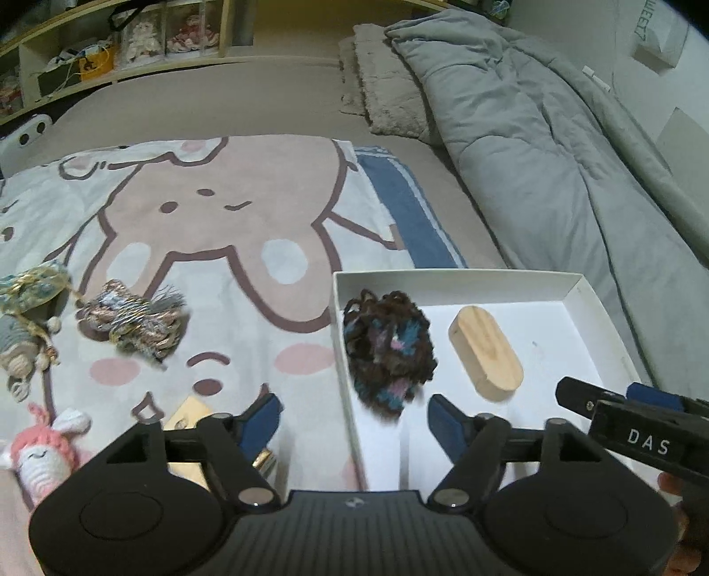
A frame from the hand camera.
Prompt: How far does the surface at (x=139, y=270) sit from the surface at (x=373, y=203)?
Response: 0.277 metres

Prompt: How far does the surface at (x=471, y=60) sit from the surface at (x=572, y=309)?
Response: 0.526 metres

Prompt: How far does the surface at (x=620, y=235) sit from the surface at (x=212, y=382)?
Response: 0.499 metres

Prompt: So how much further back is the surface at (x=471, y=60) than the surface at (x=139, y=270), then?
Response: 0.196 metres

